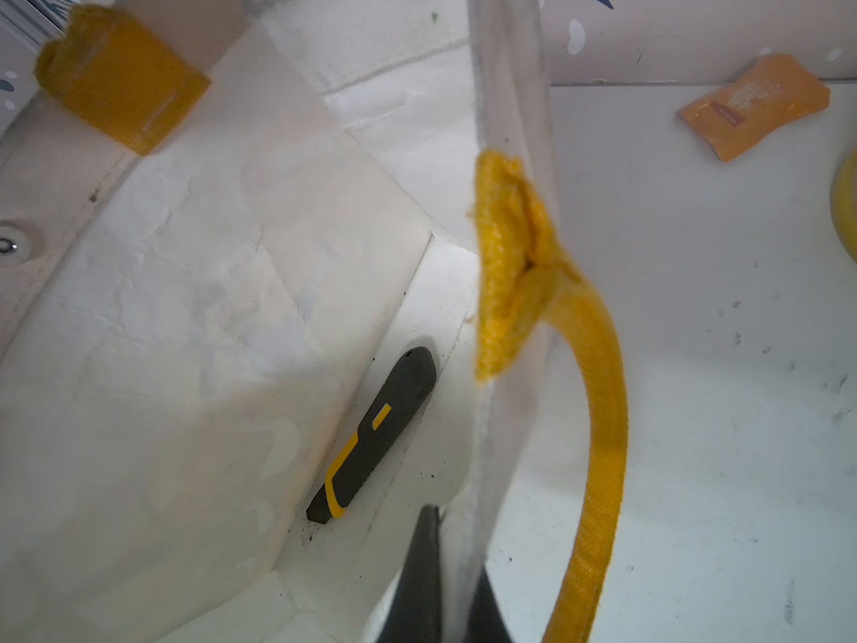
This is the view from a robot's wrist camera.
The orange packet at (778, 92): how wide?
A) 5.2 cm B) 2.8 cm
A
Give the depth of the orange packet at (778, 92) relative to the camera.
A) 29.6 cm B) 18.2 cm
A
